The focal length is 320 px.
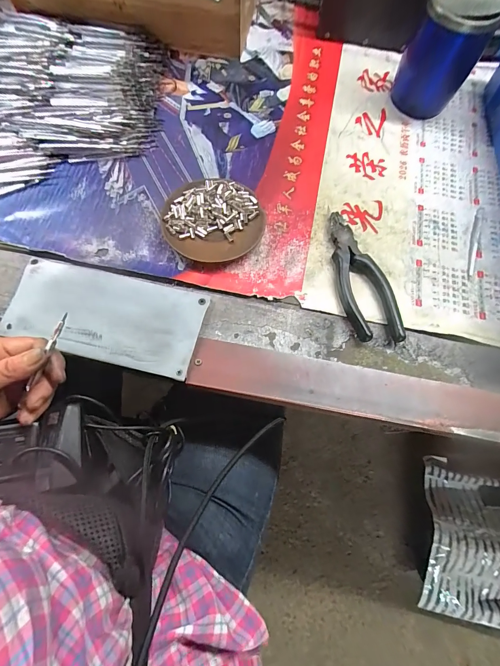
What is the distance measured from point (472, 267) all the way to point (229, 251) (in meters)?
0.285

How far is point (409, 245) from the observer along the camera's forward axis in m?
0.384

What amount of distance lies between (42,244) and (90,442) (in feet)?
0.752

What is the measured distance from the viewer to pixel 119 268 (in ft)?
1.178

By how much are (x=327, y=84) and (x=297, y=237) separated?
27.7cm

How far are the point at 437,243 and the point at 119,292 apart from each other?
374mm

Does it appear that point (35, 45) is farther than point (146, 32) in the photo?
No

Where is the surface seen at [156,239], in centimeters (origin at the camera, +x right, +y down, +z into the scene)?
(-10.8, -10.9, 37.3)

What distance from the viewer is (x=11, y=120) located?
0.389 metres

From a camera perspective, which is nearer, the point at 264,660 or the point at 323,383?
the point at 323,383

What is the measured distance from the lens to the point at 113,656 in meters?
0.213

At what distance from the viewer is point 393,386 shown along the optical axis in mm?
326

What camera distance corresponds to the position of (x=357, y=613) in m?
0.777

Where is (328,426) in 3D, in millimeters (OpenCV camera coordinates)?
(219, 259, 893)

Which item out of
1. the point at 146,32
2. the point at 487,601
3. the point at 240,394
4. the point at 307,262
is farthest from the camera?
the point at 487,601

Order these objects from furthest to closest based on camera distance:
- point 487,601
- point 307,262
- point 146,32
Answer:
point 487,601
point 146,32
point 307,262

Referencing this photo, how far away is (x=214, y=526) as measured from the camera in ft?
1.133

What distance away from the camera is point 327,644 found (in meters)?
0.756

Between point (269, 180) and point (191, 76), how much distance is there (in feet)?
0.690

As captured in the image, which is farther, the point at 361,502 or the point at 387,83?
the point at 361,502

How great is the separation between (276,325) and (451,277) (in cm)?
21.4

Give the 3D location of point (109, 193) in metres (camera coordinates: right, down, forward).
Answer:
(-0.171, -0.170, 0.392)

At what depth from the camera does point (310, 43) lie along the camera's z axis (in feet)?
1.625
